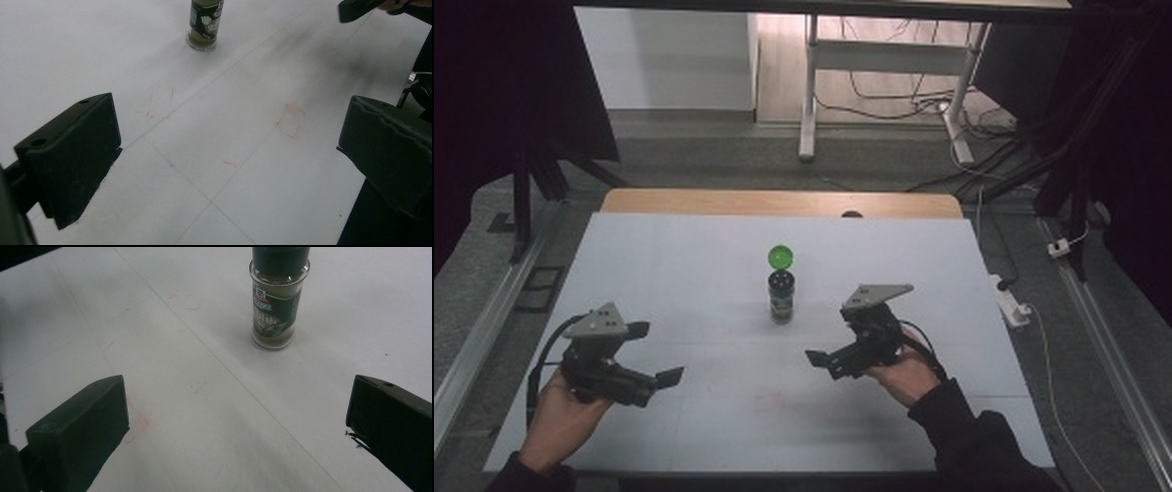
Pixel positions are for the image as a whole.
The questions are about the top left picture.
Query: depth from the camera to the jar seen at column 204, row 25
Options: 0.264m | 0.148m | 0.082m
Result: 0.264m
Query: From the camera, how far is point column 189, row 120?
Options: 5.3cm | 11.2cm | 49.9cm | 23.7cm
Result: 23.7cm
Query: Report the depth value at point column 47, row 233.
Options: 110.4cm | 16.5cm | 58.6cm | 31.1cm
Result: 16.5cm
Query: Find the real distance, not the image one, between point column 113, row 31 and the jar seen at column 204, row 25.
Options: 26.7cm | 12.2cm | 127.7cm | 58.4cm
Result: 12.2cm
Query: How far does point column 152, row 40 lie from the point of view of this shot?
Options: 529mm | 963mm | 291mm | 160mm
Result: 291mm
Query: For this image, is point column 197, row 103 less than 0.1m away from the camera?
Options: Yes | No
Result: No
